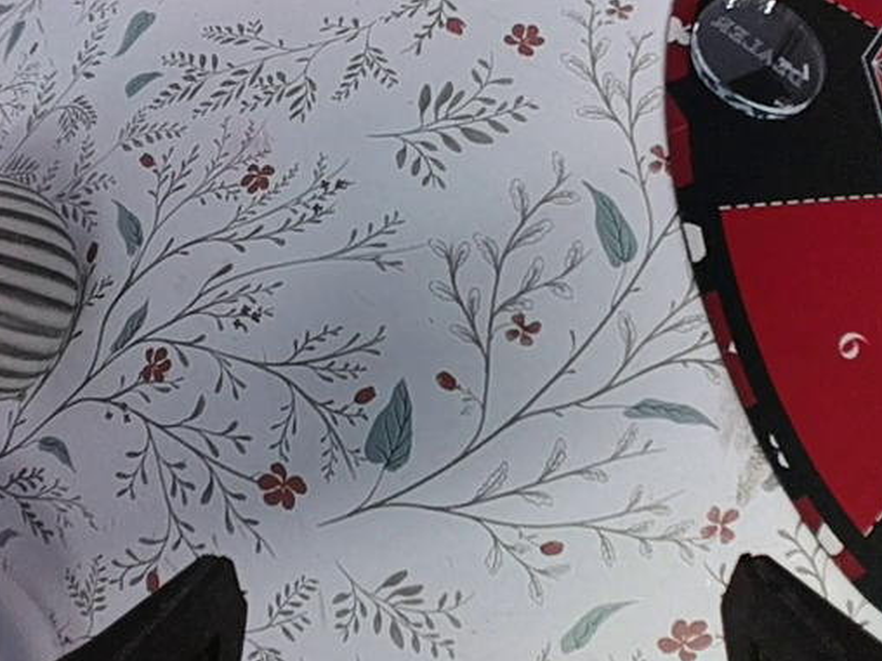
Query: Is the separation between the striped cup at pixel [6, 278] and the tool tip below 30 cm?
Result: Yes
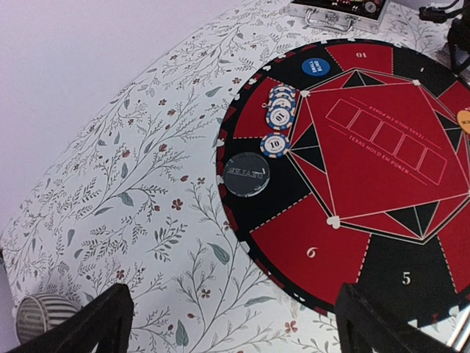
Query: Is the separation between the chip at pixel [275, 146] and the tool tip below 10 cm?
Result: No
